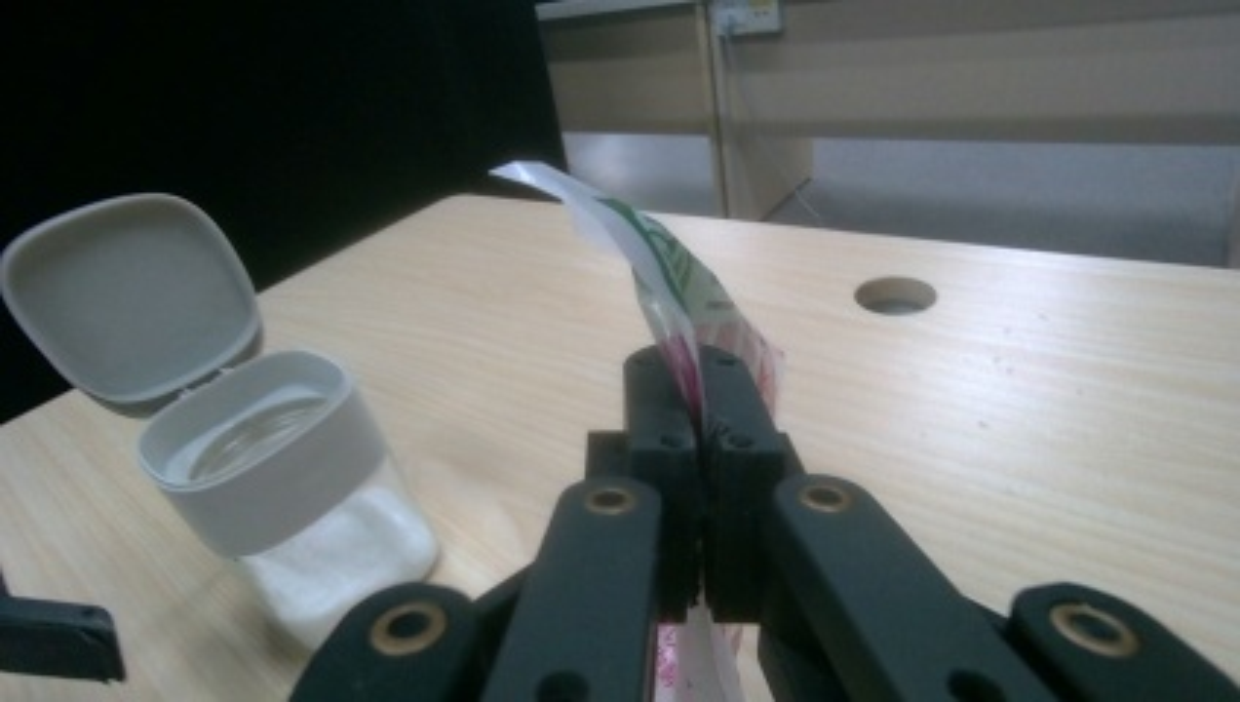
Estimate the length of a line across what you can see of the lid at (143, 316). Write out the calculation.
Physical size: about 7.7 cm
Edge pixels: (81, 210), (184, 386)
Apparent size = sqrt((184 - 81)^2 + (386 - 210)^2) = 204 px
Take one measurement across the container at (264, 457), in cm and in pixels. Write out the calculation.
Physical size: about 6.8 cm
Edge pixels: (146, 469), (284, 352)
Apparent size = sqrt((284 - 146)^2 + (469 - 352)^2) = 181 px
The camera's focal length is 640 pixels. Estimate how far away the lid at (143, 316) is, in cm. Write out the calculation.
Depth = focal length * physical size / apparent size = 640 * 7.7 / 204 = 24.2 cm
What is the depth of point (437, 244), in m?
0.645
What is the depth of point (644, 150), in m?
2.825
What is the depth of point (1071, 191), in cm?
194.2
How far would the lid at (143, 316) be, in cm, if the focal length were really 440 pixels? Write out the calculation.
Depth = focal length * physical size / apparent size = 440 * 7.7 / 204 = 16.6 cm
